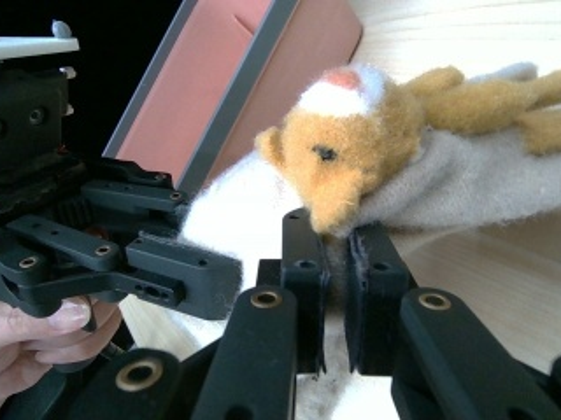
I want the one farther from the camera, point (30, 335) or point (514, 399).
Point (30, 335).
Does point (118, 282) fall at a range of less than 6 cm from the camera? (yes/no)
No.
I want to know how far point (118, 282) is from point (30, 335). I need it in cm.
Approximately 5.8 cm.
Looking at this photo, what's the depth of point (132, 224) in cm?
Approximately 17.6 cm.
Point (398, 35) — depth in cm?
Approximately 28.8 cm.
